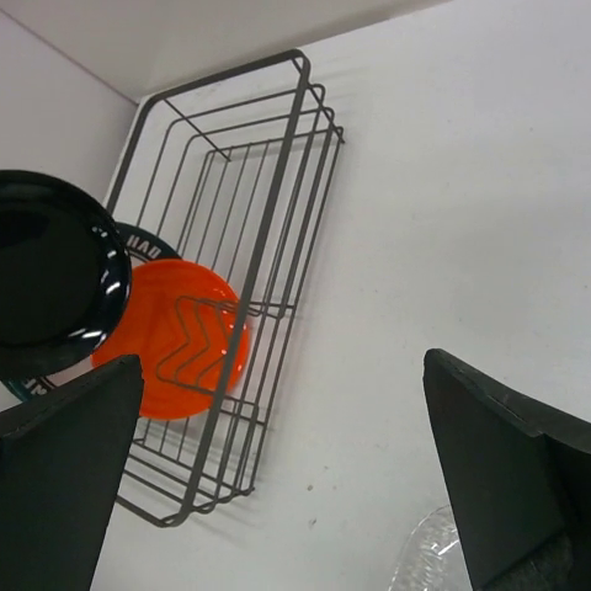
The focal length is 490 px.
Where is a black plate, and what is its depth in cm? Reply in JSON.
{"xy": [41, 246], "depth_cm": 35.4}
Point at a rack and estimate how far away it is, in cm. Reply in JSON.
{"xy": [229, 159], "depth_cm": 62.0}
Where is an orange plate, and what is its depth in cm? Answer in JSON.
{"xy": [175, 325], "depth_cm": 46.0}
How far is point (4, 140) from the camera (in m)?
0.719
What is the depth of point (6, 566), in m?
0.080
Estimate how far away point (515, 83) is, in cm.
41.2
